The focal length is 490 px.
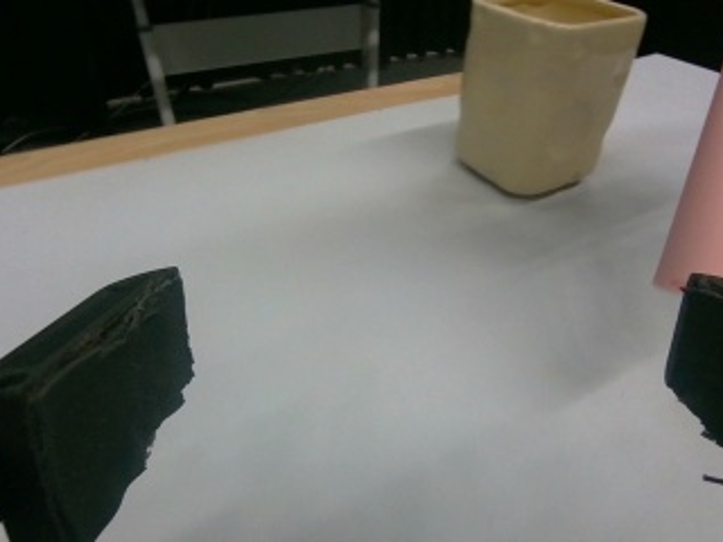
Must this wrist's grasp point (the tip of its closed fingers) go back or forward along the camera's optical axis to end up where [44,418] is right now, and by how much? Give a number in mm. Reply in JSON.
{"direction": "back", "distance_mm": 56}

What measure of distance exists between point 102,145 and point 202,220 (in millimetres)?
183

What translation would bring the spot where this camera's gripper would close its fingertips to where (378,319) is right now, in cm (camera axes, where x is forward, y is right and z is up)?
(13.1, -0.6, -1.6)

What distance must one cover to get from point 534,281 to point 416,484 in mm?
135

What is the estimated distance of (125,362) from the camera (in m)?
0.071

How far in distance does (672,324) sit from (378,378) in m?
0.154

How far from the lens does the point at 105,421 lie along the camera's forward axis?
0.067 meters

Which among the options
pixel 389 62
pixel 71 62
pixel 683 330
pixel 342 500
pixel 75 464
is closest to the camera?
pixel 75 464

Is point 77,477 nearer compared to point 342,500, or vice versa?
point 77,477

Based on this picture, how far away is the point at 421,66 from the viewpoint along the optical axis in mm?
2270

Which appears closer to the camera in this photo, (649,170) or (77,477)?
(77,477)

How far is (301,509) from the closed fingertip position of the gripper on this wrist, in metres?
0.104

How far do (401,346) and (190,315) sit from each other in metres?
0.105

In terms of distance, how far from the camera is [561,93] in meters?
0.276

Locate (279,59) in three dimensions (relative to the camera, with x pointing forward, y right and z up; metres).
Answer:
(1.768, -0.294, 0.757)

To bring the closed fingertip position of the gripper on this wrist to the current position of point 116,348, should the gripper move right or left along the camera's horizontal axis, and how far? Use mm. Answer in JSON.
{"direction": "left", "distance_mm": 48}

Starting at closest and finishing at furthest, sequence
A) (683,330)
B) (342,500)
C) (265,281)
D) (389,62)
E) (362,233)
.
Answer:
(683,330) < (342,500) < (265,281) < (362,233) < (389,62)

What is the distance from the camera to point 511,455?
188mm

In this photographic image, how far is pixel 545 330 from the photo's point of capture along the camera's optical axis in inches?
9.35

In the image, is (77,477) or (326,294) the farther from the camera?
(326,294)

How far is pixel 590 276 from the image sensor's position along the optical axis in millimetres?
269

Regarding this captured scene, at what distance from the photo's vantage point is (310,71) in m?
2.222

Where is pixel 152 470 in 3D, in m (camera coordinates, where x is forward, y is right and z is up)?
(0.184, -0.077, -0.074)

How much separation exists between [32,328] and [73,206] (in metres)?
0.109

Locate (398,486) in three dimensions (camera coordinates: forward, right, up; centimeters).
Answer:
(17.9, 1.4, -7.9)

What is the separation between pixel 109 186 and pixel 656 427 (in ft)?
1.140

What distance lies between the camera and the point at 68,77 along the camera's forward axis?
151.0cm
